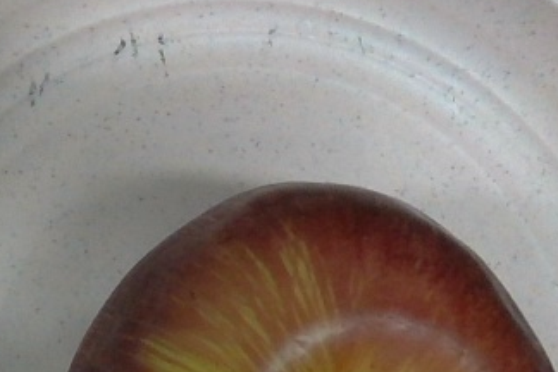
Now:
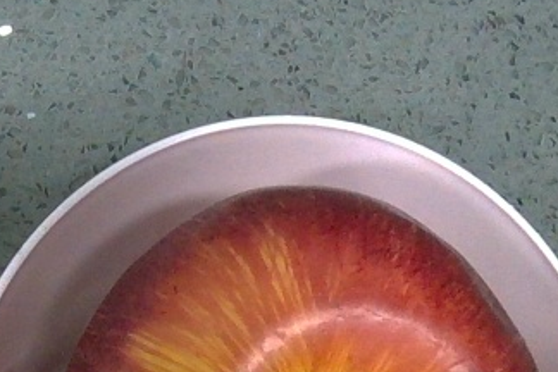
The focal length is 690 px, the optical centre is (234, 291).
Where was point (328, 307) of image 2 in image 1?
moved
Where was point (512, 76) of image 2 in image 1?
out of view
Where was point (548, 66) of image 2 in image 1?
out of view
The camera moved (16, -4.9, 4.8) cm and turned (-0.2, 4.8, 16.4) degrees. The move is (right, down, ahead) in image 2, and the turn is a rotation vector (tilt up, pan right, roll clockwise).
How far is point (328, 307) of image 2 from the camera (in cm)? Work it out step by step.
Same point in image 1: it moved, so can't triangulate
Depth by eye ~ 8.8 cm
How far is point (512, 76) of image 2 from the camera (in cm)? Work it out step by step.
Same point in image 1: out of view, so can't triangulate
Depth by eye ~ 19.8 cm
